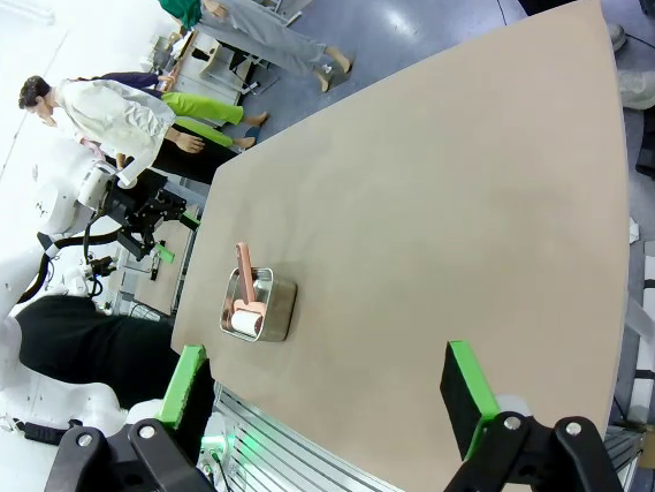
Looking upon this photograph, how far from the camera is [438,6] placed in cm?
195.1

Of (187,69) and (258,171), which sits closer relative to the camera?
(258,171)

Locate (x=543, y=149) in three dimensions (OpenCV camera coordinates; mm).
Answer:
(231, -104, 397)

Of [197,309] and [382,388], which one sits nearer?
[382,388]

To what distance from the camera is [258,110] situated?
154.74 inches

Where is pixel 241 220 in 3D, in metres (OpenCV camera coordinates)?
(-0.210, -0.062, 1.001)

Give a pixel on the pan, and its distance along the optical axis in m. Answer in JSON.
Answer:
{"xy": [257, 305], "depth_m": 0.713}

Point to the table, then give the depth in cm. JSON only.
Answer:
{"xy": [425, 214], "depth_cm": 51.5}

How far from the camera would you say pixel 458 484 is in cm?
7.6

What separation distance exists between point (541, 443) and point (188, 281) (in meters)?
1.213

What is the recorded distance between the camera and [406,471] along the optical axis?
1.355 ft

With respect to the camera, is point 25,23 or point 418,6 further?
point 25,23

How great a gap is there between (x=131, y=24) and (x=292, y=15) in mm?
1959

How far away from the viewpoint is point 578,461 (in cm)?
7.5

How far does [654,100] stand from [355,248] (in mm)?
1081

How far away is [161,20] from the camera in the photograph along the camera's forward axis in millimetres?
4174

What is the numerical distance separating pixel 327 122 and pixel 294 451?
2.226 feet

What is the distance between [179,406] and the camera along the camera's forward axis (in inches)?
4.18

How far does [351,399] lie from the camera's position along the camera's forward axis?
0.520m
